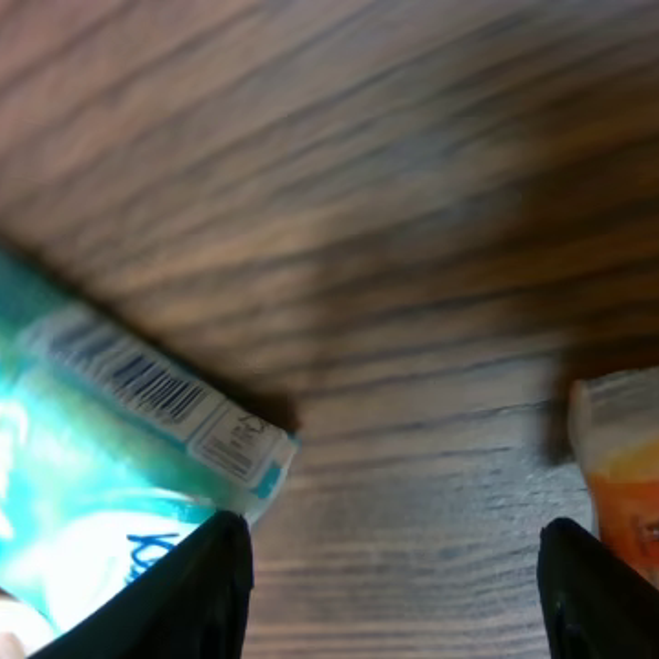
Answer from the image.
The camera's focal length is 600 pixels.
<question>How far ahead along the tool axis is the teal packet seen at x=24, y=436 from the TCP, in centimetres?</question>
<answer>That'd be 1.3 cm.</answer>
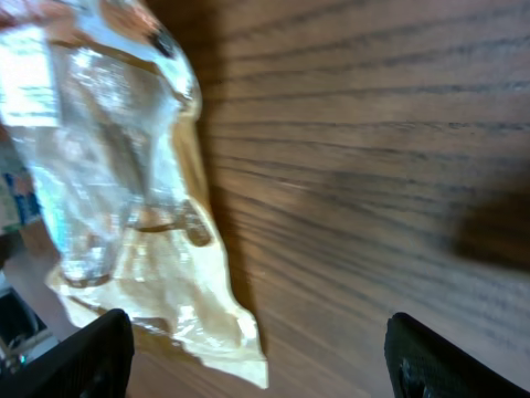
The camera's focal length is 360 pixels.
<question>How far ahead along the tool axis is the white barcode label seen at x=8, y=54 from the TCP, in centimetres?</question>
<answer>That'd be 9.0 cm.</answer>
